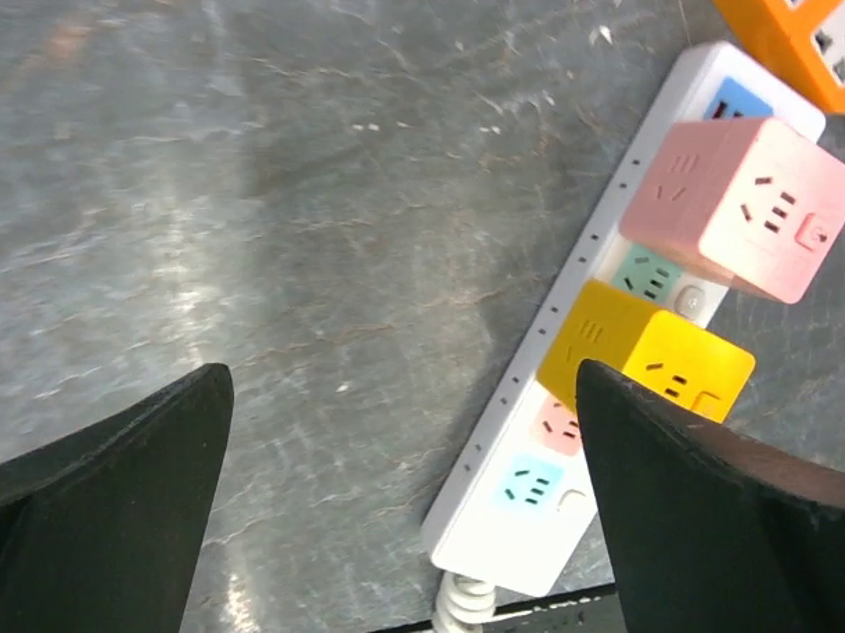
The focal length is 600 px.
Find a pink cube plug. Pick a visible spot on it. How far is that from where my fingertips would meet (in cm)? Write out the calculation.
Where the fingertips would meet: pixel (402, 377), depth ≈ 14.9 cm
Pink cube plug: pixel (744, 200), depth ≈ 23.2 cm
Ahead = object depth - fingertip depth = 23.2 - 14.9 = 8.3 cm
Right of the fingertips ≈ 13.3 cm
Down from the fingertips ≈ -5.9 cm
Distance = sqrt(ahead^2 + right^2 + down^2) = sqrt(8.3^2 + 13.3^2 + (-5.9)^2) = 16.8 cm
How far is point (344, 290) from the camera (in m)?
0.301
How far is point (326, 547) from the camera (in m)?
0.337
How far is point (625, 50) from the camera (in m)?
0.299
